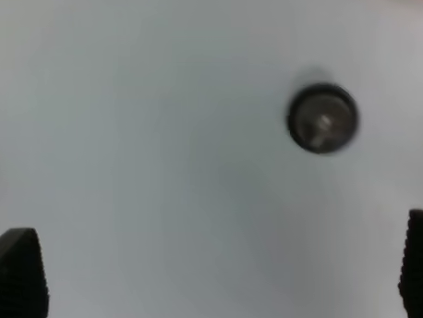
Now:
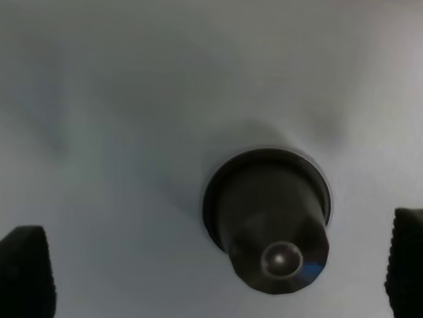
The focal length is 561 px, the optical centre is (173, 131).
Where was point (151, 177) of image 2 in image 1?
[233, 102]
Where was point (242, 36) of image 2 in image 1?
[286, 29]
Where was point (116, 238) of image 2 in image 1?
[211, 134]
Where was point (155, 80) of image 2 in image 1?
[239, 49]
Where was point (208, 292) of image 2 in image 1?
[259, 171]
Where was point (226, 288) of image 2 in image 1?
[269, 170]
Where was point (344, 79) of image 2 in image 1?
[339, 55]
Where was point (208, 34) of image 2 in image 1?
[268, 27]
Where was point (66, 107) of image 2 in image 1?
[193, 61]
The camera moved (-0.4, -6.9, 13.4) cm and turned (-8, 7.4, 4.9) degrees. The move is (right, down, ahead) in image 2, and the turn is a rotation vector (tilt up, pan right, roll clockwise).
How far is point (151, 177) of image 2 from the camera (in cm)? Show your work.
In image 1: (233, 102)
Lens distortion: small
With the camera's turn undone = (233, 102) rotated by (8, -7.4, -4.9) degrees = (155, 21)
Disparity in y = 21 - 177 = -156 px
Pixels from centre = 21 - 131 = -110 px
Depth = (focal length × move down - pixels from centre × move ahead) / disparity = (561 × (-6.9) - (-110) × 13.4) / (-156) = (-3870.9 - (-1474)) / (-156) = -2396.9 / (-156) = 15.4 cm
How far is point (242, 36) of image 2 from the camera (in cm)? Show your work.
In image 1: (286, 29)
Lens distortion: small
With the camera's turn undone = (286, 29) rotated by (8, -7.4, -4.9) degrees = (202, -59)
Disparity in y = -59 - 36 = -95 px
Pixels from centre = -59 - 131 = -190 px
Depth = (focal length × move down - pixels from centre × move ahead) / disparity = (561 × (-6.9) - (-190) × 13.4) / (-95) = (-3870.9 - (-2546)) / (-95) = -1324.9 / (-95) = 13.9 cm
